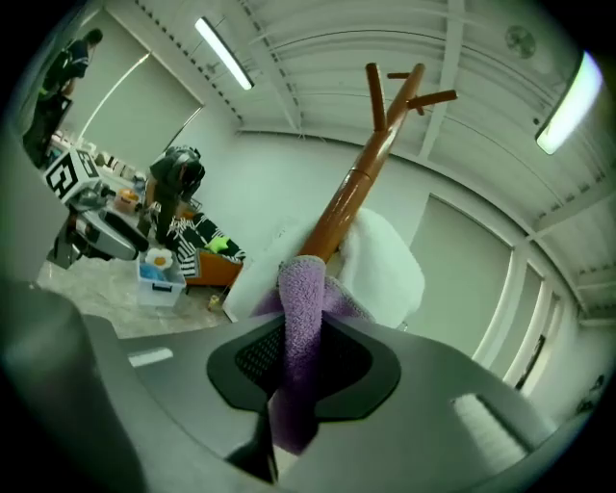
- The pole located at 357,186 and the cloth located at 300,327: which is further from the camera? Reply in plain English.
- The pole lies farther out.
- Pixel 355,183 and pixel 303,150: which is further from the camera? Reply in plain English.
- Pixel 303,150 lies farther out.
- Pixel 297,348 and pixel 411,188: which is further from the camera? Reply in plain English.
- Pixel 411,188 lies farther out.
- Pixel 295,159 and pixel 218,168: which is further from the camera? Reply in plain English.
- Pixel 218,168 lies farther out.
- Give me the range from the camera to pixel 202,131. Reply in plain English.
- 2.20 metres or so.
